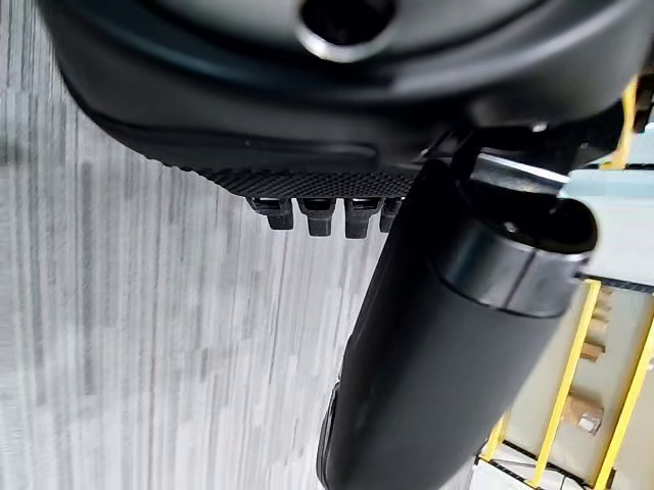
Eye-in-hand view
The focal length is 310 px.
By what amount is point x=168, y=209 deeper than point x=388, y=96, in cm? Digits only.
56.2

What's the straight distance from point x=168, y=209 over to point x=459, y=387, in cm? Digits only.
67.1

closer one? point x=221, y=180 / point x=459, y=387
point x=459, y=387

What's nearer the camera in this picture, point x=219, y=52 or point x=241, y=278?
point x=219, y=52

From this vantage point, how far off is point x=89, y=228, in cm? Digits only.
52.3

